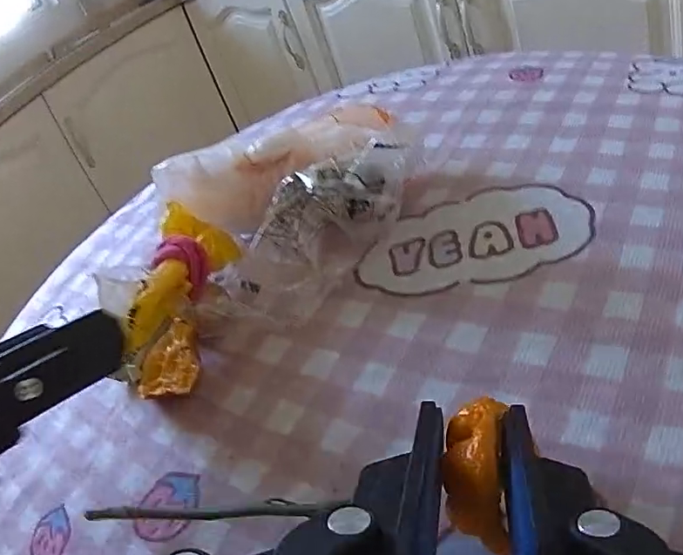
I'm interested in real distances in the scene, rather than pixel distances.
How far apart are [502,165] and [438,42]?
0.69 m

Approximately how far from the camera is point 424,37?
85.3 centimetres

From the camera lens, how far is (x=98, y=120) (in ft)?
3.86

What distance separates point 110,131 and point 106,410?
3.826ft

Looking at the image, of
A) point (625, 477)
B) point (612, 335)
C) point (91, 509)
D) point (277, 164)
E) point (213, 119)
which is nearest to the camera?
point (625, 477)

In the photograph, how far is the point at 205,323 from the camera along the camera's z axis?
0.23 meters

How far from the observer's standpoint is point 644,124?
0.23 metres

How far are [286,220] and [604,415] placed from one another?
133mm

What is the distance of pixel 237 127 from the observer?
1468mm

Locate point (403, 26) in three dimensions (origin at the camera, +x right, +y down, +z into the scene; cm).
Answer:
(9.1, -43.6, 86.4)

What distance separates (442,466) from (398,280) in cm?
11.1

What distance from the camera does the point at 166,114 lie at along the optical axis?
1306 millimetres

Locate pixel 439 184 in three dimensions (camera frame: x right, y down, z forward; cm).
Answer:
(4.6, -4.4, 25.1)

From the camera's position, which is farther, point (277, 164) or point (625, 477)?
point (277, 164)

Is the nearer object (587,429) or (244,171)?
(587,429)

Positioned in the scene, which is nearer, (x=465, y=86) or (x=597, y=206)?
(x=597, y=206)

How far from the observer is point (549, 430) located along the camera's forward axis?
14.0 centimetres

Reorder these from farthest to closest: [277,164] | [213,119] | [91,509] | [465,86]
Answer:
[213,119] > [465,86] > [277,164] > [91,509]

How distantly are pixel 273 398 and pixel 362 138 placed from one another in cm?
11.4

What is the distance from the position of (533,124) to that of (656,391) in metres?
0.17

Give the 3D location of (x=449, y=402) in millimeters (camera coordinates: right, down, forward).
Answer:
(33, 39, 161)

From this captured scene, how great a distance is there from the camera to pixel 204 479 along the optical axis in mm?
176

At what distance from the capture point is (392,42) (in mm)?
907
